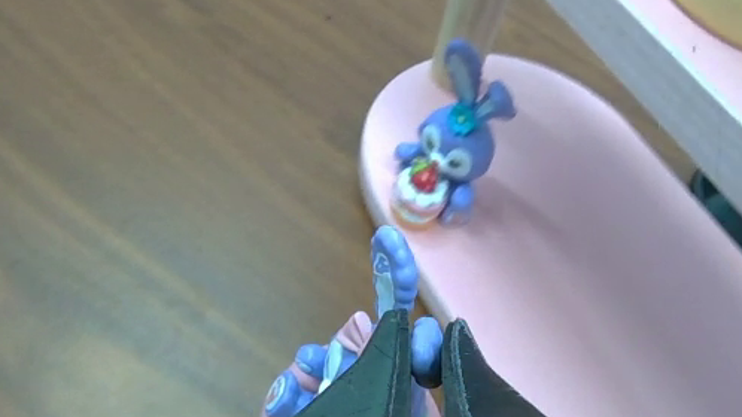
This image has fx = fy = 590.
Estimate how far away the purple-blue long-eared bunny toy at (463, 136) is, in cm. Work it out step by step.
Actual span ≈ 3.4 cm
Opposite edges: (426, 118), (494, 152)
Span in the image = √((494 - 426)² + (152 - 118)²) = 76 px
Depth = focal length × actual span / span in the image = 590 × 3.4 / 76 = 26.4 cm
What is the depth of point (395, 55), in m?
0.395
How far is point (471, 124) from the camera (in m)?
0.252
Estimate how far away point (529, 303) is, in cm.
28.3
